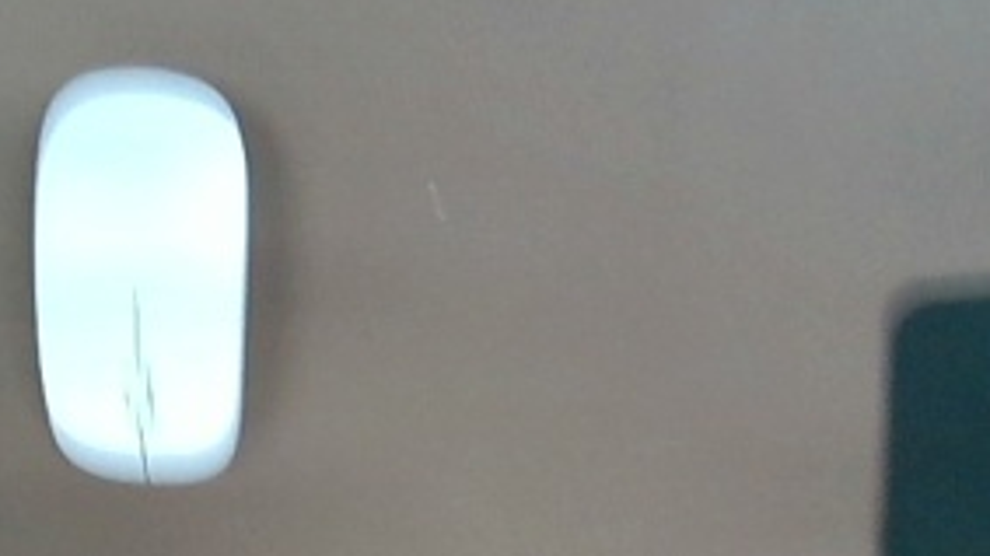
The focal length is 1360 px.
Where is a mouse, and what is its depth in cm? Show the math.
Pixel: (145, 162)
Edges: (139, 68), (139, 484)
Size in pixels = 484 - 68 = 416 px
Physical size ~ 12.1 cm
Distance = focal length * physical size / size in pixels = 1360 * 12.1 / 416 = 39.6 cm
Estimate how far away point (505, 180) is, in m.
0.389
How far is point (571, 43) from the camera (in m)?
0.376
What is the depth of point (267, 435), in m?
0.415
